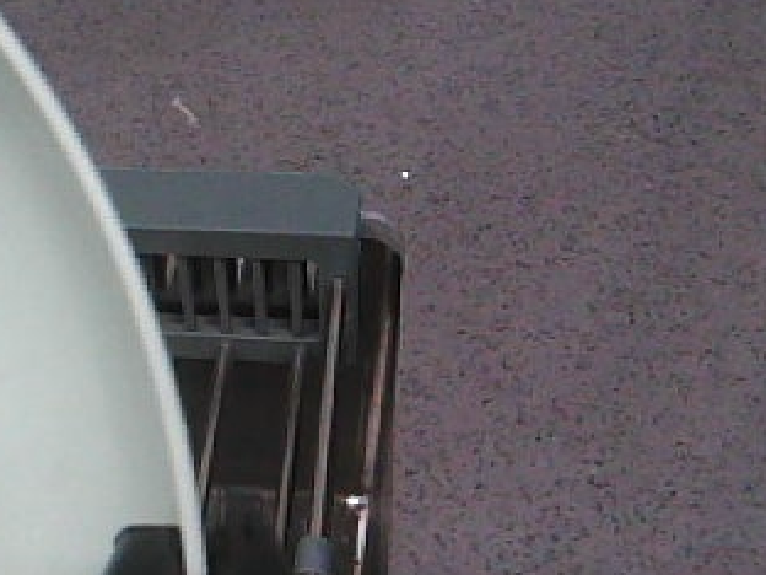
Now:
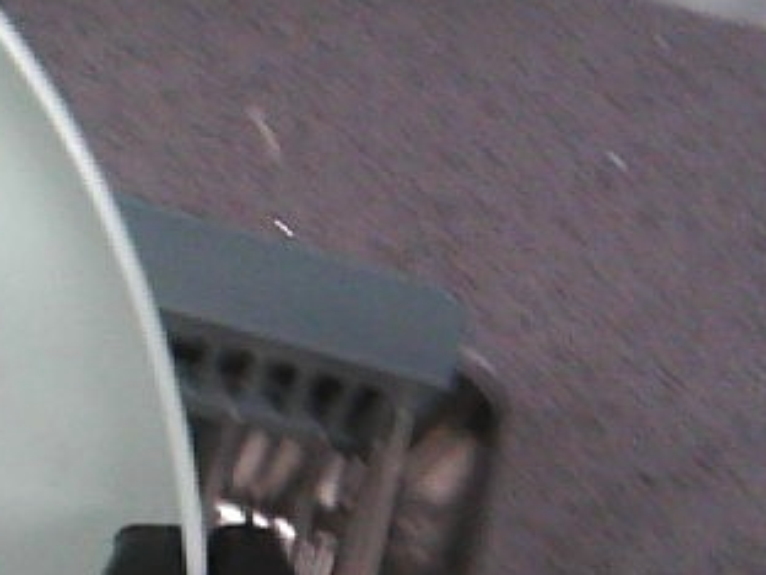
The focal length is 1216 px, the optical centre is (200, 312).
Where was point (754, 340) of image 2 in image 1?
[588, 161]
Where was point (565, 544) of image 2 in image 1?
[462, 313]
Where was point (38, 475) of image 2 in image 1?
moved
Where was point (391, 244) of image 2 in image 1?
[292, 160]
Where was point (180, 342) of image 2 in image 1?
[146, 267]
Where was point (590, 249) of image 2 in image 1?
[448, 133]
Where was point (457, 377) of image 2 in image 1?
[359, 230]
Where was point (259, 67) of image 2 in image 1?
[173, 77]
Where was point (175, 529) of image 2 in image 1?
on the gripper
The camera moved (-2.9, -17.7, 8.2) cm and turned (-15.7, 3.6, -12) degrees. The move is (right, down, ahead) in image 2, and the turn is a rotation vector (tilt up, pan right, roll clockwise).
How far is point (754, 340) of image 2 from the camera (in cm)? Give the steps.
Match in image 1: (588, 161)
Lens distortion: small
With the camera's turn undone = (588, 161) rotated by (15.7, -3.6, 12) degrees = (587, -106)
Shift in y = -106 - 340 = -446 px
Pixels from centre = -106 - 312 = -418 px
Depth = (focal length · move down - pixels from centre · move ahead) / shift = (1216 · (-17.7) - (-418) · 8.2) / (-446) = (-21523.2 - (-3427.6)) / (-446) = -18095.6 / (-446) = 40.6 cm
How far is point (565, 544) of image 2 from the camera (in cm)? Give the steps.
Match in image 1: (462, 313)
Lens distortion: small
With the camera's turn undone = (462, 313) rotated by (15.7, -3.6, 12) degrees = (420, 25)
Shift in y = 25 - 544 = -519 px
Pixels from centre = 25 - 312 = -287 px
Depth = (focal length · move down - pixels from centre · move ahead) / shift = (1216 · (-17.7) - (-287) · 8.2) / (-519) = (-21523.2 - (-2353.4)) / (-519) = -19169.8 / (-519) = 36.9 cm
